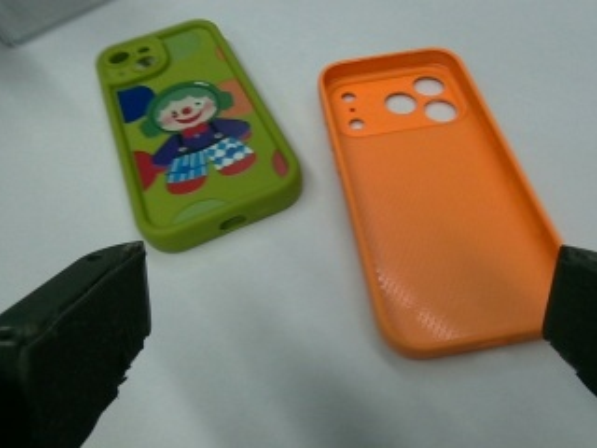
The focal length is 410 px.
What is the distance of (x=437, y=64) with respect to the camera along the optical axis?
216 millimetres

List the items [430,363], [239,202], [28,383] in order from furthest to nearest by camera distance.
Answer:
[239,202]
[430,363]
[28,383]

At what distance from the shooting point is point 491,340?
0.446 ft

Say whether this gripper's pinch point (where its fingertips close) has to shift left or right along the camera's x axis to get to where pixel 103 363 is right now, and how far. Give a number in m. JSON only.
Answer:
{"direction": "left", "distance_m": 0.044}

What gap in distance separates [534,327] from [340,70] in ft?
0.499

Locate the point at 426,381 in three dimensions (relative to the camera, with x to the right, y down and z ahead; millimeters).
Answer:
(43, 53, 136)

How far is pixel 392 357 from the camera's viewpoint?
14.1cm

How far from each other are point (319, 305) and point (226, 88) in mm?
125

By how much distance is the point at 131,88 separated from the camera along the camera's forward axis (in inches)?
8.69

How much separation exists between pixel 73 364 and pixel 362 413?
0.099m

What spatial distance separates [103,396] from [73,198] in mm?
156

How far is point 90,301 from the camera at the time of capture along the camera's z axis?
67 mm

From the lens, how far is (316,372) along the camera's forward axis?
0.142 m

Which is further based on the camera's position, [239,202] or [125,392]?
[239,202]

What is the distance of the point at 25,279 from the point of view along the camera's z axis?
0.176 m

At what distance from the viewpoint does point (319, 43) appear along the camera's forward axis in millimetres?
243

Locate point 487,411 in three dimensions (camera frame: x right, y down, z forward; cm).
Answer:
(6.1, 6.1, 12.9)

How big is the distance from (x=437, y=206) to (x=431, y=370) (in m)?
0.068

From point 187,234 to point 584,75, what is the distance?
0.214m

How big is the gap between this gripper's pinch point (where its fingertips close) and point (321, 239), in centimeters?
5.8

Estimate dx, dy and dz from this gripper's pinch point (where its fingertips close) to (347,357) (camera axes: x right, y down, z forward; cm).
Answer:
(0.7, 3.9, 3.1)

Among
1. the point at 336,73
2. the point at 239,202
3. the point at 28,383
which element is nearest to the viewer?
the point at 28,383

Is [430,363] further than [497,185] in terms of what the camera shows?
No

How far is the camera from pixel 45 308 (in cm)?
6.2

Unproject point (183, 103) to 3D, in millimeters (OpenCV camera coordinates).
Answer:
(-59, -62, 209)

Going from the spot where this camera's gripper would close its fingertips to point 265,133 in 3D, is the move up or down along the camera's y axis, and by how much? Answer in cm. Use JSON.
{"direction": "up", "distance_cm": 5.1}

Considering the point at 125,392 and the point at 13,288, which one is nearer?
the point at 125,392
